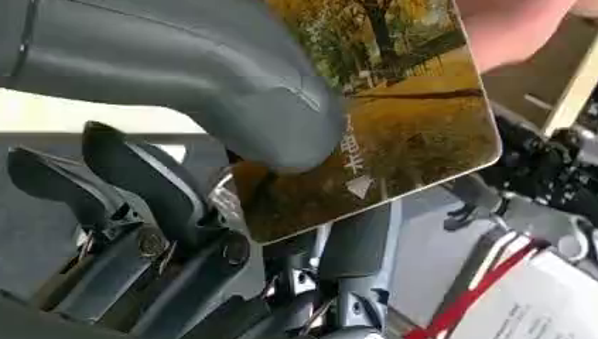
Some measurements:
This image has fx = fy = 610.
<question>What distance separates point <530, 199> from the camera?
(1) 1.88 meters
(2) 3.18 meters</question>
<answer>1</answer>
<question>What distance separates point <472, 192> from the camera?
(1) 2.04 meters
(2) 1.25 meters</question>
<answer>1</answer>
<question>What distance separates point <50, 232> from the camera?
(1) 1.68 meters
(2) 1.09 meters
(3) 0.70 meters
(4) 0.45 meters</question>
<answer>1</answer>
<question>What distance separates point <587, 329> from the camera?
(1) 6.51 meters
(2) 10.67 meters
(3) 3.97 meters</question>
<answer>1</answer>
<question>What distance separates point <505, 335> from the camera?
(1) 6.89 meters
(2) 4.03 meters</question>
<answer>1</answer>
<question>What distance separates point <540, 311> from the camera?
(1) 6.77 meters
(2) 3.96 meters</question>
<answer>1</answer>
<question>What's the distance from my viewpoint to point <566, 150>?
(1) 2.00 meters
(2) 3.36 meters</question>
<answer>1</answer>
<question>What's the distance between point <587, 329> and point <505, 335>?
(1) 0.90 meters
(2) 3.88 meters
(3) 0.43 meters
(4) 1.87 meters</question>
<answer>1</answer>
